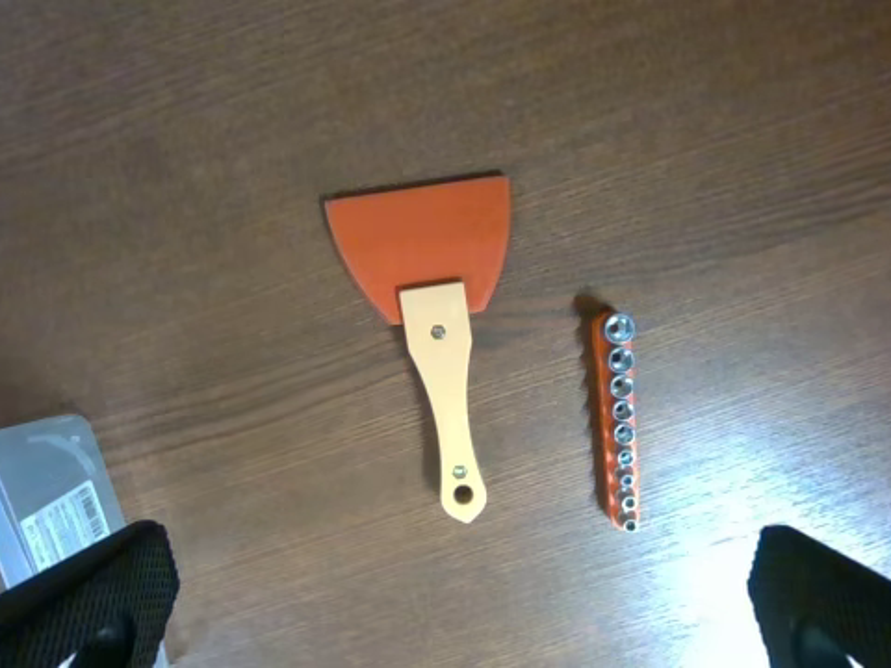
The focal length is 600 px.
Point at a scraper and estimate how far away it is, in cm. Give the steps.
Pixel: (437, 295)
Edge pixels: (416, 187), (462, 519)
Apparent size = sqrt((462 - 416)^2 + (519 - 187)^2) = 335 px
Real size ≈ 18.1 cm
Depth = focal length * real size / apparent size = 600 * 18.1 / 335 = 32.4 cm
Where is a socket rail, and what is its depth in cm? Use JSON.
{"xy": [615, 425], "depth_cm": 32.7}
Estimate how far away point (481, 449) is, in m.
0.34
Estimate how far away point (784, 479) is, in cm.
34.5
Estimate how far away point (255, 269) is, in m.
0.33
